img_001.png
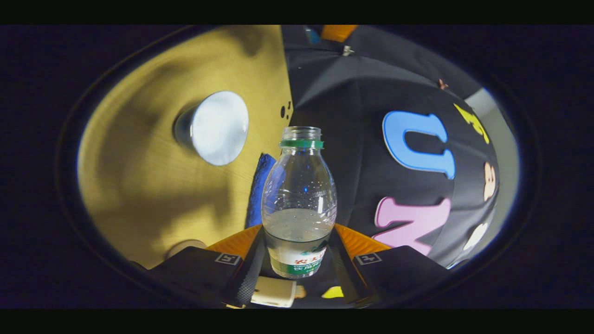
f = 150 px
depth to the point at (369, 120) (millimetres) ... 566
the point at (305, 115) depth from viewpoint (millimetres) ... 635
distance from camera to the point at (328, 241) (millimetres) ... 127
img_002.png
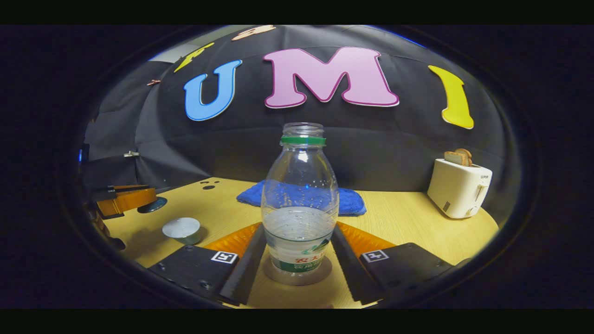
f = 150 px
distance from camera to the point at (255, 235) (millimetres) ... 119
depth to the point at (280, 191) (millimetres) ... 108
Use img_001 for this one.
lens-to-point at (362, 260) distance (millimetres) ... 73
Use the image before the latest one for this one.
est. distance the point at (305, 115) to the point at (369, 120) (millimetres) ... 292
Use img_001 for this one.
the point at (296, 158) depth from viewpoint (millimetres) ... 108
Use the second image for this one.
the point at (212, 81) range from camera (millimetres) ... 500
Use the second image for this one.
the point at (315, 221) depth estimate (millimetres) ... 108
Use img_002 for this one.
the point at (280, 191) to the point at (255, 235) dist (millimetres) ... 51
